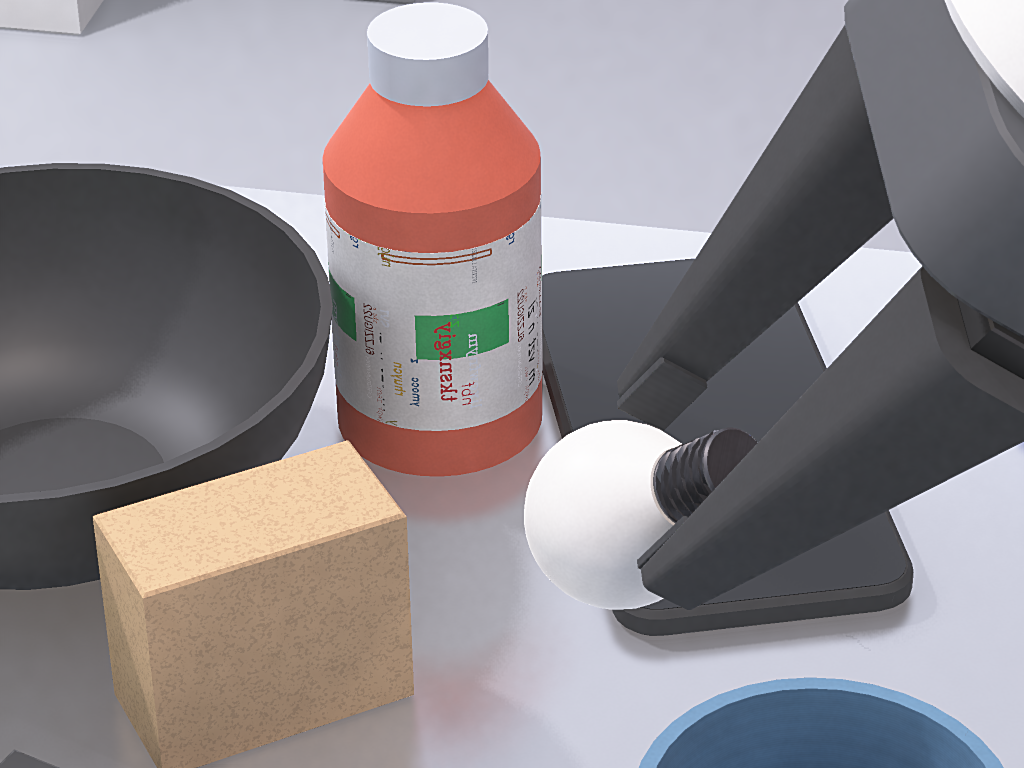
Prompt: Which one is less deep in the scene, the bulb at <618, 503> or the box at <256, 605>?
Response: the bulb

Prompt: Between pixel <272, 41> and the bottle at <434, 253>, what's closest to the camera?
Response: the bottle at <434, 253>

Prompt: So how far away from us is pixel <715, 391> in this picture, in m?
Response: 0.765m

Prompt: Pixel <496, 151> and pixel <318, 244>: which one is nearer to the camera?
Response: pixel <496, 151>

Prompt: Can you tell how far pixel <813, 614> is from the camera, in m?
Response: 0.696m

